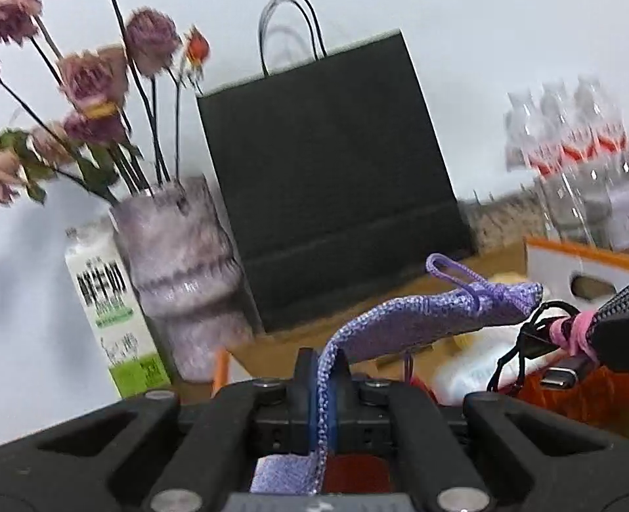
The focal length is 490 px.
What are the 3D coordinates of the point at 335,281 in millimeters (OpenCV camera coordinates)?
(25, 30, 570)

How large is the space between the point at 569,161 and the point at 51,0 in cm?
80.2

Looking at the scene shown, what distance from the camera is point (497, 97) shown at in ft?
2.106

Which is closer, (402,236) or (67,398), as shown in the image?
(402,236)

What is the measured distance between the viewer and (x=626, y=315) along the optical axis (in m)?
0.130

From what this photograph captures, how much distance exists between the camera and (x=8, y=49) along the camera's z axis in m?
0.615

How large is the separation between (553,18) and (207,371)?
70.3 centimetres

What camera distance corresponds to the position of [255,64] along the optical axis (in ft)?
2.067

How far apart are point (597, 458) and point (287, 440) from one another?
60mm

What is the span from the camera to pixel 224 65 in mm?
630

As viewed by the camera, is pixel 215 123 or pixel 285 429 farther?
pixel 215 123

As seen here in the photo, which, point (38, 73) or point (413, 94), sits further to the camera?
point (38, 73)

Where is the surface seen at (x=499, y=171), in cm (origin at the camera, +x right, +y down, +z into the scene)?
(26.4, -12.0, 65.7)

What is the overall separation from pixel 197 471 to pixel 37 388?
0.821 metres

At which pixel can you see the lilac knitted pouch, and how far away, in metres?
[431, 318], 0.135 metres

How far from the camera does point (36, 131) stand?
21.26 inches

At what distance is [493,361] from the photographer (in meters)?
0.317

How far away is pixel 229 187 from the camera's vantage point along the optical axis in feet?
1.822
